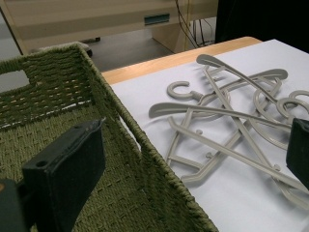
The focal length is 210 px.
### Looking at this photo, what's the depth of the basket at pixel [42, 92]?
36.2 cm

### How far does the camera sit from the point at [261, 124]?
36.0 cm

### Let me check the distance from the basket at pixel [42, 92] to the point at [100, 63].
149.0 cm

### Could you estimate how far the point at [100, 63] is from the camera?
177.5 cm

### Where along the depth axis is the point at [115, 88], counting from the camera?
45.6 cm

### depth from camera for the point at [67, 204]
6.9 cm

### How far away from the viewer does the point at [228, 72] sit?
49.8 cm

